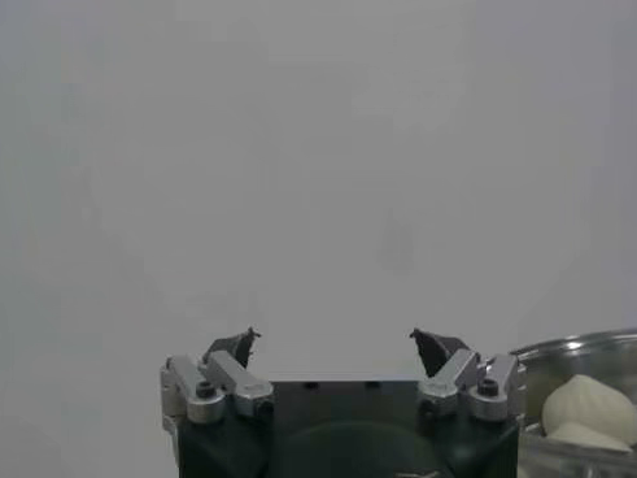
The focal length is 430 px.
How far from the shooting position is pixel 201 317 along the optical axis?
1.995 feet

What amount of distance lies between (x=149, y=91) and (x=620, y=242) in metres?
0.741

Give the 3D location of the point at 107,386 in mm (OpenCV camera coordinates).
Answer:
(-299, 208, 593)

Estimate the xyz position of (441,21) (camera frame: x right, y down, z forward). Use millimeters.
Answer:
(185, -326, 642)

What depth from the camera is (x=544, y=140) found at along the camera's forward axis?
653 mm

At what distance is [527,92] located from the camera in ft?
2.141

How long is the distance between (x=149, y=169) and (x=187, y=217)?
87mm

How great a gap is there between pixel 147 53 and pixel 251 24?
155mm

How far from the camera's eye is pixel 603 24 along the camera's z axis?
0.666 meters

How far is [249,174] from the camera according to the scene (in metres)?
0.618

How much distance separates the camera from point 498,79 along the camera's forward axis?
25.56 inches

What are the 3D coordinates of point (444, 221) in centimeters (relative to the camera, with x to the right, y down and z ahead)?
(18.7, -2.6, 63.9)

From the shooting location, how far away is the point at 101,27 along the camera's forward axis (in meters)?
0.601

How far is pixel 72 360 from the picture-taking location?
59.0 cm

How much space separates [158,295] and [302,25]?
0.444m

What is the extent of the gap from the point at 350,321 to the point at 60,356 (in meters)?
0.414

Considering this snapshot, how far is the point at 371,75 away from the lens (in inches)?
24.93

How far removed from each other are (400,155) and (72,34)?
19.75 inches
